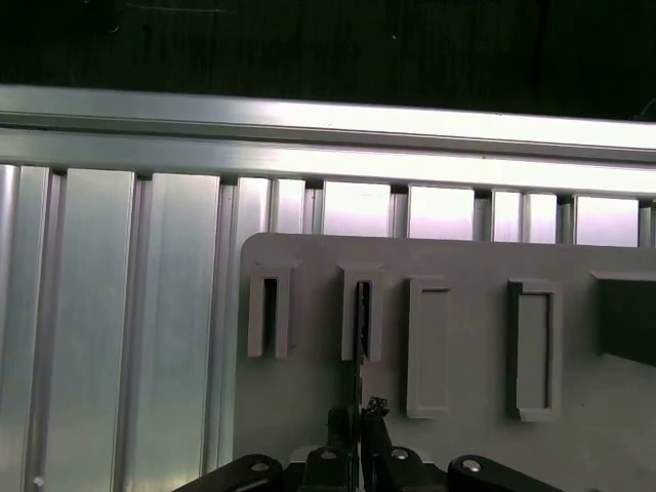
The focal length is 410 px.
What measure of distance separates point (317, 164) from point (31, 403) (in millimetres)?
170

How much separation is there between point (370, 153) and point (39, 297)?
0.166 meters

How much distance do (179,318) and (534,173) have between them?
0.178 metres

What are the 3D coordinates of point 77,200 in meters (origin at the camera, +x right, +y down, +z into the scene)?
(-0.115, -0.024, 0.185)

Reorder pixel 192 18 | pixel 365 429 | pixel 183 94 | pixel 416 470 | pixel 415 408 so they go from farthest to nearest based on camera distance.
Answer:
1. pixel 192 18
2. pixel 183 94
3. pixel 415 408
4. pixel 365 429
5. pixel 416 470

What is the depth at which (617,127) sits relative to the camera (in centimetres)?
19.2

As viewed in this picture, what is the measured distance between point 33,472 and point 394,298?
18.1cm

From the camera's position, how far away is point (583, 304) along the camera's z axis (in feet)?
0.600

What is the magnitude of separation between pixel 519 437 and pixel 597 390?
0.042m

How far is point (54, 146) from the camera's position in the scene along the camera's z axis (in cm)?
18.6

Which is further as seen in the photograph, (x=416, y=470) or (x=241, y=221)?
(x=241, y=221)

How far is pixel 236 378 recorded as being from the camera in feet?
0.589

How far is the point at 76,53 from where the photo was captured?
99.1 centimetres

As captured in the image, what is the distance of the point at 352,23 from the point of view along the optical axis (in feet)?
3.340

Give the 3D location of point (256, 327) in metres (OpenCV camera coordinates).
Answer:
(-0.027, 0.029, 0.156)

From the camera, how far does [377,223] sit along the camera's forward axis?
0.187 meters

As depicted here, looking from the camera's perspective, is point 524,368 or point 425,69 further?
point 425,69

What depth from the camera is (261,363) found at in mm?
179

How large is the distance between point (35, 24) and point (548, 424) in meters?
1.313

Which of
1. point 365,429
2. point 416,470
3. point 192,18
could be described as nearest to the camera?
point 416,470

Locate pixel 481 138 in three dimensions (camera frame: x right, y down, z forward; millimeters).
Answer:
(73, -53, 190)

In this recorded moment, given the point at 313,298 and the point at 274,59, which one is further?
the point at 274,59

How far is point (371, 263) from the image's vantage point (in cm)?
18.1
